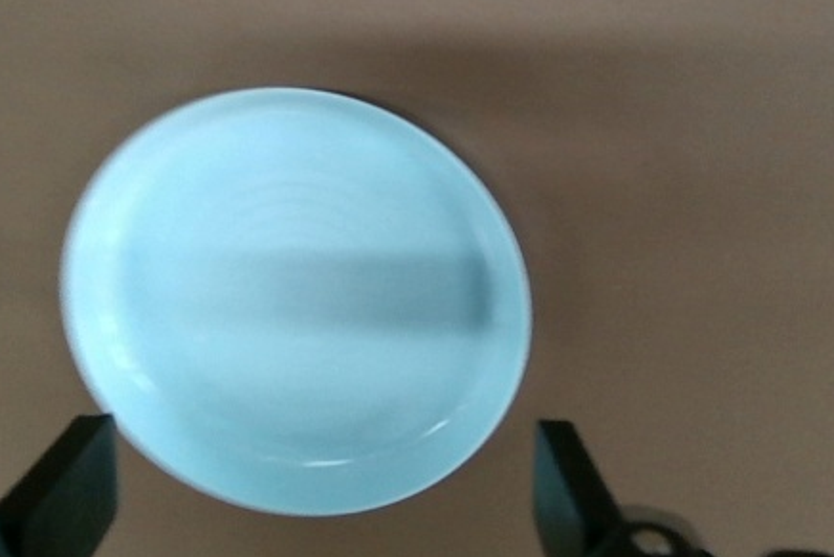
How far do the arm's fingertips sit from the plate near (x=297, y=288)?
About 0.137 m.
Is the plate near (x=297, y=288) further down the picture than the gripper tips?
No.
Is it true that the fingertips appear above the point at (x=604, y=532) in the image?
Yes.
